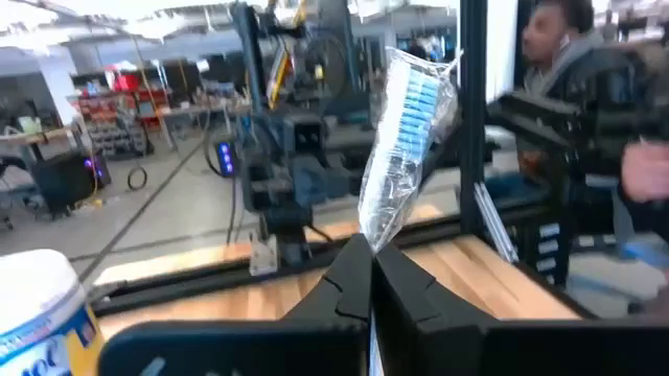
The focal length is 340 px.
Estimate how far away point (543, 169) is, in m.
0.76
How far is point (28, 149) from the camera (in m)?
3.38
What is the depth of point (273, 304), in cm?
55.5
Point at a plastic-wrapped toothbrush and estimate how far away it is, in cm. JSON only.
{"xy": [421, 100], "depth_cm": 10.5}
